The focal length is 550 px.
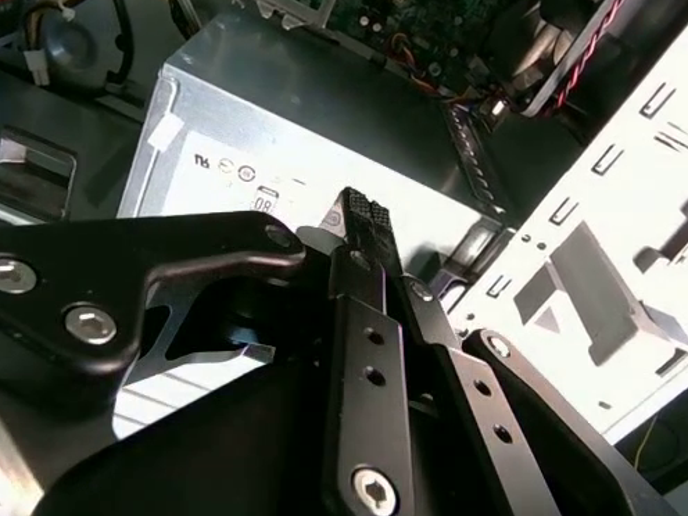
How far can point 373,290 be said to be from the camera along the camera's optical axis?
12.2 centimetres

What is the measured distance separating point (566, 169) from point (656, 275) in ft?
0.859

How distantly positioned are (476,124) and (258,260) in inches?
9.74

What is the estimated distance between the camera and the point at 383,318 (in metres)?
0.104

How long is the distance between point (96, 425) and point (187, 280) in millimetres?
30

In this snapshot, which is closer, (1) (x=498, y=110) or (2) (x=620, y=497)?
(2) (x=620, y=497)

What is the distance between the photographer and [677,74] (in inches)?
6.74

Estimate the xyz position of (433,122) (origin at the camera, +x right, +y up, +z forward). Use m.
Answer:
(0.046, 0.069, 0.286)

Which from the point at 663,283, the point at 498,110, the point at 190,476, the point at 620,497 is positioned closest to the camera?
the point at 190,476

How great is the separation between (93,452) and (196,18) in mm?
282

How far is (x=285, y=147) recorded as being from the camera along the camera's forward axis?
20.2 centimetres

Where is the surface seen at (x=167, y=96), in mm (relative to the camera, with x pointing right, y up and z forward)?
(-62, 57, 191)

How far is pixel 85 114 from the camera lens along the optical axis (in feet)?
1.076

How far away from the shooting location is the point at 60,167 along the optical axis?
209mm

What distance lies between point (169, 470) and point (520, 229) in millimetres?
166

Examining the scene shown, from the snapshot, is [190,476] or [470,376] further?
[470,376]

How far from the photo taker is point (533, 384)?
11.5 cm

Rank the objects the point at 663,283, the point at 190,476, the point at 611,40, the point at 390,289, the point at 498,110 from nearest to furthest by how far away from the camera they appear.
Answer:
the point at 190,476 → the point at 390,289 → the point at 611,40 → the point at 498,110 → the point at 663,283

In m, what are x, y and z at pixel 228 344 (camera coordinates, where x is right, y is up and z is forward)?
(-0.023, -0.017, 0.108)

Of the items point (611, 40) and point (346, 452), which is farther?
point (611, 40)

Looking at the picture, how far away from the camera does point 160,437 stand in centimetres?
6.7

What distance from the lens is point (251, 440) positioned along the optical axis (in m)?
0.073

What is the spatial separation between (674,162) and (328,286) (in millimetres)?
334
